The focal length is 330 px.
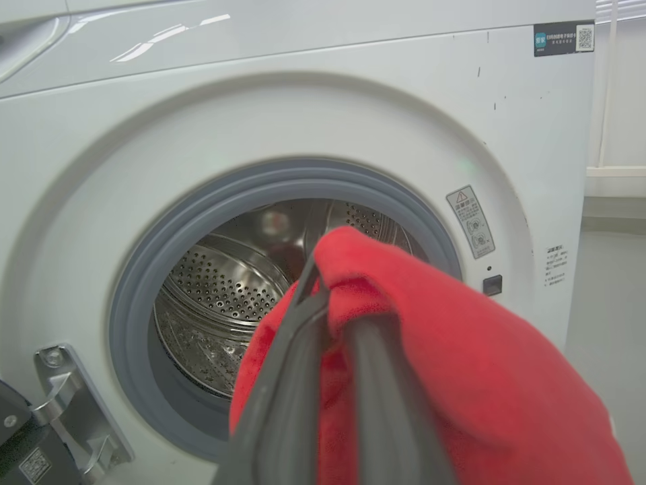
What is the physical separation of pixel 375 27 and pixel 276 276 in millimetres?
562

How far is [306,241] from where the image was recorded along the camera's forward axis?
696 mm

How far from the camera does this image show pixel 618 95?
1441 millimetres

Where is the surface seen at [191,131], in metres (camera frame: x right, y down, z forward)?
(-0.095, -0.081, 0.245)

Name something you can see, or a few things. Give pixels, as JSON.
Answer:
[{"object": "red garment", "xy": [468, 364]}]

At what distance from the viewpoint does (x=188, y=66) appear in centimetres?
21.7

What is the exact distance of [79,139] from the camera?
0.722ft

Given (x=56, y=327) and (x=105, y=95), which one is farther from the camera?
(x=56, y=327)

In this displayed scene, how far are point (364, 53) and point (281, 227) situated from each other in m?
0.486

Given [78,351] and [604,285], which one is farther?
[604,285]

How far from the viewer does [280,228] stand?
2.275 ft

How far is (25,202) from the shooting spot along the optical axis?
226mm

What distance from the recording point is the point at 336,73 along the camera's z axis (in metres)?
0.233

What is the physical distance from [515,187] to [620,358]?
2.621ft

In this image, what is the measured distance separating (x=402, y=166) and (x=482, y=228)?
0.113 meters

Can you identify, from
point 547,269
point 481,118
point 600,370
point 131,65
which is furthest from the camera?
point 600,370

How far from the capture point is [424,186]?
0.975ft

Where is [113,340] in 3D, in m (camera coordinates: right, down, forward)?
(-0.176, 0.082, 0.289)
